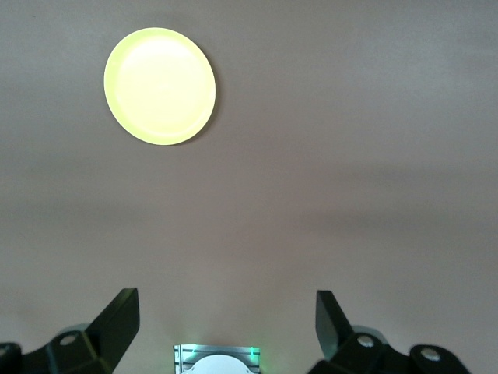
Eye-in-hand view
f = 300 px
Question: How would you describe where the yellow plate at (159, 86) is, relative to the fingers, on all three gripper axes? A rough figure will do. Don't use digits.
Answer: fourteen centimetres left, then nineteen centimetres up, then thirty-seven centimetres forward

